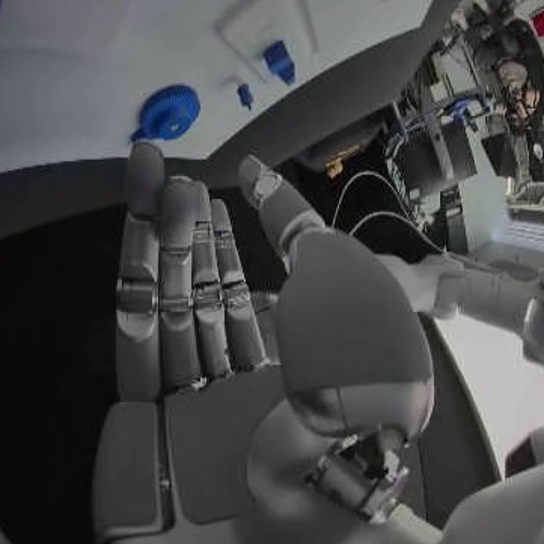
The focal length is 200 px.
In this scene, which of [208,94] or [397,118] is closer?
[208,94]

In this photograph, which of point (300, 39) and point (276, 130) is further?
point (276, 130)

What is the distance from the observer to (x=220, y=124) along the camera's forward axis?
240mm

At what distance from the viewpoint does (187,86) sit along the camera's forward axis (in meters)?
0.143

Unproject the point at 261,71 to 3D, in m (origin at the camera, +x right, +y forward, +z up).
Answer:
(-0.010, 0.164, 0.162)

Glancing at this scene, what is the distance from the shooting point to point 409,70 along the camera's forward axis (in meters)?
0.293

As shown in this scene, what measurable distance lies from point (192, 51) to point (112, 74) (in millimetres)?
63

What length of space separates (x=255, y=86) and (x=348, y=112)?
37.3 cm

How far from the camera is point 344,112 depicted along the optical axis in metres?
0.432

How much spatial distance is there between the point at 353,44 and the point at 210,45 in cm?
18.1

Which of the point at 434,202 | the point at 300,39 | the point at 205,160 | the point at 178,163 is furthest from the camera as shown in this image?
the point at 434,202

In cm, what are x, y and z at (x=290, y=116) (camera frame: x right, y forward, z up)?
(3.6, 33.7, 23.5)

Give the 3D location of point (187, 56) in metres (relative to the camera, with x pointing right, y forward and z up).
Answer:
(-0.066, 0.113, 0.135)

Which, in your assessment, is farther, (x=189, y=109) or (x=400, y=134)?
(x=400, y=134)

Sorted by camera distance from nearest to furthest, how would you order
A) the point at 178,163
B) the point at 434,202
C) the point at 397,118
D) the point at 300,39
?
the point at 300,39 → the point at 178,163 → the point at 397,118 → the point at 434,202

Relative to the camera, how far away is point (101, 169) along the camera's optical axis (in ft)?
0.576

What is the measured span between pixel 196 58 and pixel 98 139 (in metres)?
0.110

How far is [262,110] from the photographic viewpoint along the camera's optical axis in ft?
0.859

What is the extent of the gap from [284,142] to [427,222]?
2.175 metres

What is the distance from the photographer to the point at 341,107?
396 mm

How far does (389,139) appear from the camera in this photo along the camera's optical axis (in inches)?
46.88

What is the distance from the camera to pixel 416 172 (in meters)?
0.999

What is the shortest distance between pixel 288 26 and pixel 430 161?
4.207ft
